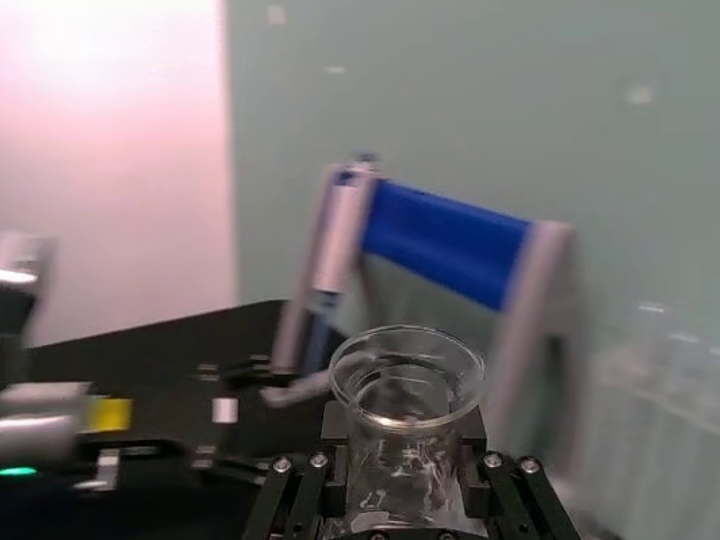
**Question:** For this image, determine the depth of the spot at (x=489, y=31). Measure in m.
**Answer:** 0.478 m or so.

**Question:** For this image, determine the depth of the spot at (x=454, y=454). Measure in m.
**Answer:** 0.147 m or so.

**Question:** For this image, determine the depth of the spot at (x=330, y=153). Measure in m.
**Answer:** 0.748 m or so.

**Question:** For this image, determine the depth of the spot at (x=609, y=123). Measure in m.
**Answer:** 0.396 m or so.

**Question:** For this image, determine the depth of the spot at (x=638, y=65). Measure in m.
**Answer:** 0.371 m or so.

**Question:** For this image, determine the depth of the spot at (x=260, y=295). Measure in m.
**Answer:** 1.060 m or so.

